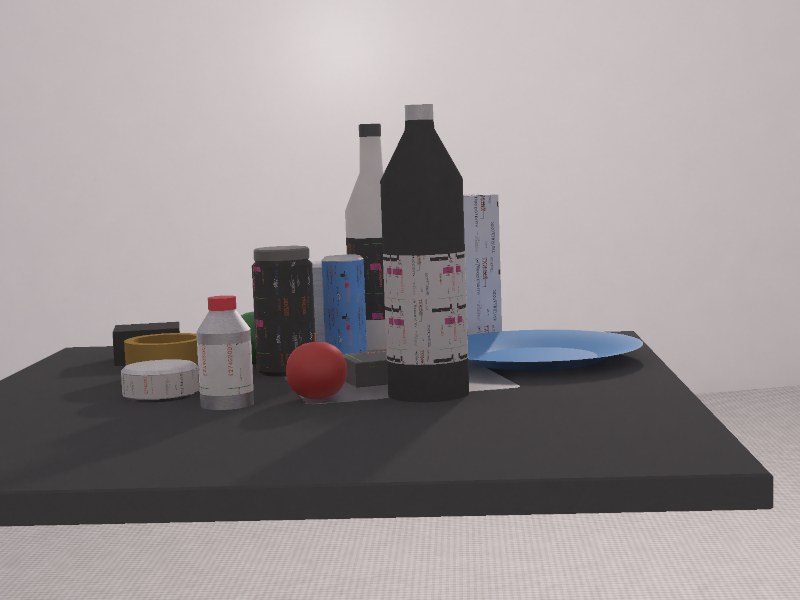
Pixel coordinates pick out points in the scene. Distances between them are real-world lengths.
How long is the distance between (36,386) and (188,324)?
3.606 metres

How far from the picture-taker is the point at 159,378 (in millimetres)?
1401

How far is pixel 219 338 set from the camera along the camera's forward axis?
1343mm

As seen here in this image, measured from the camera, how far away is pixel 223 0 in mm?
5017

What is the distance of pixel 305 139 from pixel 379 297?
350.4 cm

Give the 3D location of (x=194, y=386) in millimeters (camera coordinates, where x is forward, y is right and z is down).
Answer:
(1431, -229, 96)

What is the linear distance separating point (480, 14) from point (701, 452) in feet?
14.265

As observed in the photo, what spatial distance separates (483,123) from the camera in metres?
5.292

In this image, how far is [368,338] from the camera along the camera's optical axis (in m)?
1.723

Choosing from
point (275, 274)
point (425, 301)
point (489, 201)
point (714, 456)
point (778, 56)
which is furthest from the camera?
point (778, 56)

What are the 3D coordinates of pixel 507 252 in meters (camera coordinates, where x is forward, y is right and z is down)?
(5.372, 0.450, -0.199)

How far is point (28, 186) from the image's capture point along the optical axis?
16.187 ft

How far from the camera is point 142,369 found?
1.416m

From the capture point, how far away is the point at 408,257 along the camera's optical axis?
1.335m

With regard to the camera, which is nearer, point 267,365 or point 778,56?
point 267,365

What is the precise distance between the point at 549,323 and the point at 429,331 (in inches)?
163.32

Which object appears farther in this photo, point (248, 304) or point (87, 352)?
point (248, 304)
